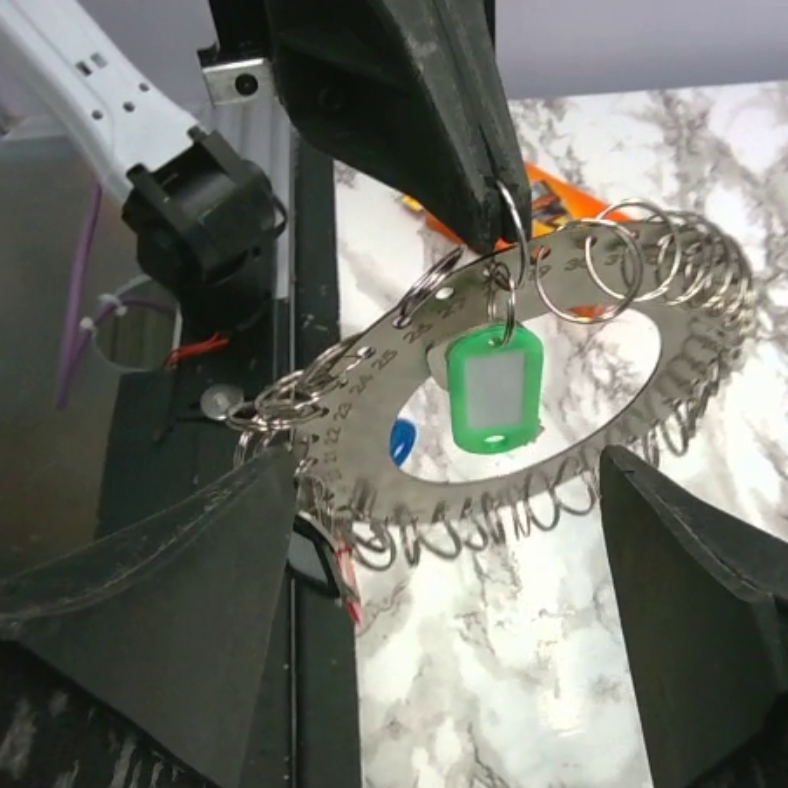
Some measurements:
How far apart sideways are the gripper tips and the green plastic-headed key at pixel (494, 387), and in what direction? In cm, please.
1.2 cm right to line up with the green plastic-headed key at pixel (494, 387).
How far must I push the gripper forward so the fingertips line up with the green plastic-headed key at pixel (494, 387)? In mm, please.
It's 22 mm.
